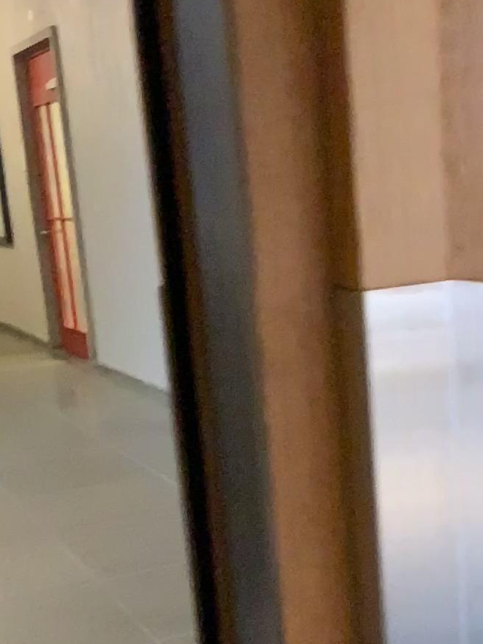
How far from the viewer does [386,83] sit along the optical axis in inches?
20.3

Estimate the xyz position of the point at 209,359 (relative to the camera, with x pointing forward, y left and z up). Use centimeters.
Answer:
(54, 1, -2)

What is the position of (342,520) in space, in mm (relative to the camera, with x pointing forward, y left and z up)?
(516, -44, -88)

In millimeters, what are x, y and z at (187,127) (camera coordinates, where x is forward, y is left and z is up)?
(506, 22, 80)

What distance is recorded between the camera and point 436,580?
55cm

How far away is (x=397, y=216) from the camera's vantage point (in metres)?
0.53

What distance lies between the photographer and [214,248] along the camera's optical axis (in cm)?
52

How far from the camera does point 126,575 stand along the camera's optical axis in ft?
13.9

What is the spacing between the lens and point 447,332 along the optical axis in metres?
0.54

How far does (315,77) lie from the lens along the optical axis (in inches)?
19.8

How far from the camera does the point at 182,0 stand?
487 mm

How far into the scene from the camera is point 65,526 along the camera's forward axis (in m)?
4.84
